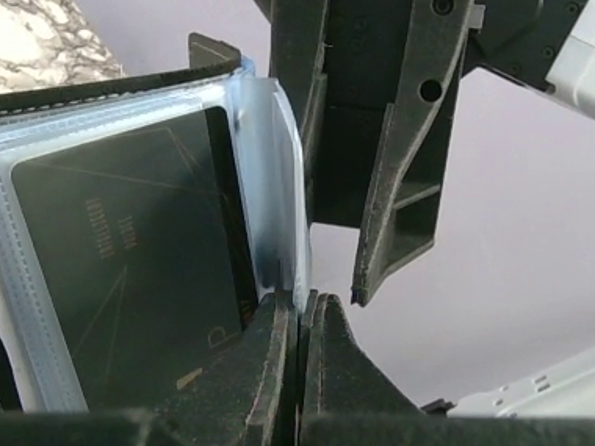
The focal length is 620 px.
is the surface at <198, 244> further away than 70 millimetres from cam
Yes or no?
yes
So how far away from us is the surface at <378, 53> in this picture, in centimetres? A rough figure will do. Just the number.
23
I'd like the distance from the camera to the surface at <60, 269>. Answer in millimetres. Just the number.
140
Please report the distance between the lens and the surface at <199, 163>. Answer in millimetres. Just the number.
160
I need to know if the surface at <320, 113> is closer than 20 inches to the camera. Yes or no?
yes
